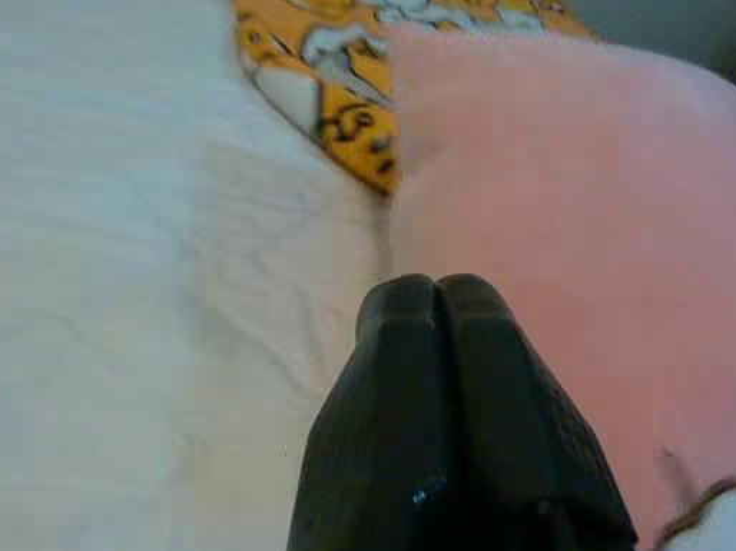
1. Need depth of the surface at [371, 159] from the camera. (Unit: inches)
17.3 inches
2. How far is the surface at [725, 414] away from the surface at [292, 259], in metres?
0.240 metres
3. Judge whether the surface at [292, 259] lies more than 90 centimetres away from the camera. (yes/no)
No
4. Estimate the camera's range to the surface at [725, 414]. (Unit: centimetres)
18.6 centimetres
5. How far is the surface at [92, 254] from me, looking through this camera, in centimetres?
30.3 centimetres
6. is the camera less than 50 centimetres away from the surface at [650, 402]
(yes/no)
Yes
